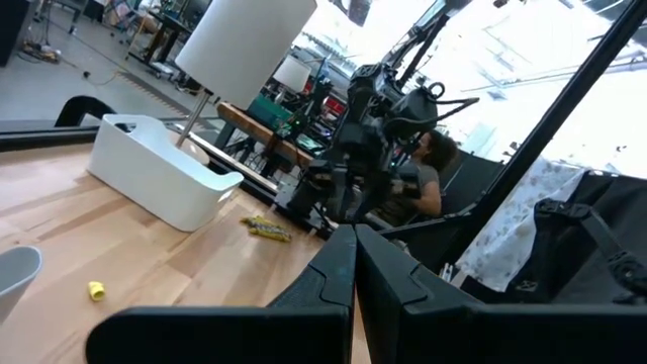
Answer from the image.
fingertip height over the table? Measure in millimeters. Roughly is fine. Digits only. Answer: 225
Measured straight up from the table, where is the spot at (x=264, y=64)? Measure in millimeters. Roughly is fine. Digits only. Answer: 258
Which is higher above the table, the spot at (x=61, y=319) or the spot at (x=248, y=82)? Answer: spot at (x=248, y=82)
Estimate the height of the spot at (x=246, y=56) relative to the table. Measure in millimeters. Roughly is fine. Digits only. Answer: 252
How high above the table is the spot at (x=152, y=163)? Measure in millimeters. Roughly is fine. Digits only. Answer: 66
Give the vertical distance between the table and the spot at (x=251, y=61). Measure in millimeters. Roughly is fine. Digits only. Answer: 249
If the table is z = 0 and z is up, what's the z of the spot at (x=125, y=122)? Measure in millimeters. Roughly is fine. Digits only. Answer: 67
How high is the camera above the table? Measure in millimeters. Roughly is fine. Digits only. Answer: 256
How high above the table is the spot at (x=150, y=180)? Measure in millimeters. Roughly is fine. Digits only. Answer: 41
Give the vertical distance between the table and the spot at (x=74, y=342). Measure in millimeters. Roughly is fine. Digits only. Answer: 0
